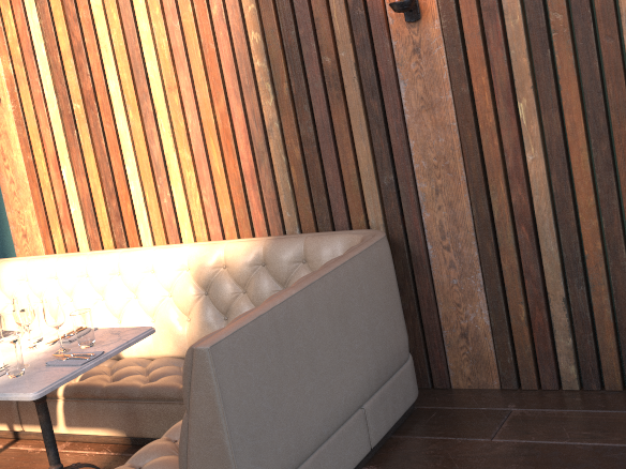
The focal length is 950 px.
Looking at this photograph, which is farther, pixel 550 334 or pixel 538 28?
pixel 550 334

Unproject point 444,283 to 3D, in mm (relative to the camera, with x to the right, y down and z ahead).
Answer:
(632, 233, 4607)

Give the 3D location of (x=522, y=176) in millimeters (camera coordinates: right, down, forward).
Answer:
(941, -264, 4281)

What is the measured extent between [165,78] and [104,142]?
592 millimetres

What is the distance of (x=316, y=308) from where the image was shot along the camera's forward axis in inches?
148

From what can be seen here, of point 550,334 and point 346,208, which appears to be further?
point 346,208

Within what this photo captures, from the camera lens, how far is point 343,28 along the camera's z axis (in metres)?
4.50

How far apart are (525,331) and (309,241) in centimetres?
111

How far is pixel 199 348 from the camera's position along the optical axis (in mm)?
3130

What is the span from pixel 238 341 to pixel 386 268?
124cm

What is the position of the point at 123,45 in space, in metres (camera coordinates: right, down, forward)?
(-1.03, -1.03, 5.12)

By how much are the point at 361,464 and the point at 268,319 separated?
0.94 meters

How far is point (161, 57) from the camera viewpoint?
5023mm

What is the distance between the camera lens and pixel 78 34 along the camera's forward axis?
5.25 meters

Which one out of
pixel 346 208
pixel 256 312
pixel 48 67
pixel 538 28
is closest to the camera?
pixel 256 312

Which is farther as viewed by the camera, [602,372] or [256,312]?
[602,372]

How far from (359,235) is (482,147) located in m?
0.71

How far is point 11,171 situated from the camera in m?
5.76

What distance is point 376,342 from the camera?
13.7ft

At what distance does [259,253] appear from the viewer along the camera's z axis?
4820mm

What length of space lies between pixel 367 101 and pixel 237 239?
3.39 ft

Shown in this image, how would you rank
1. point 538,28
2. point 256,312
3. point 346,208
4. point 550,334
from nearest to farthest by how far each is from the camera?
point 256,312
point 538,28
point 550,334
point 346,208

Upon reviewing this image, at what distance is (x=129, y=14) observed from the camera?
199 inches
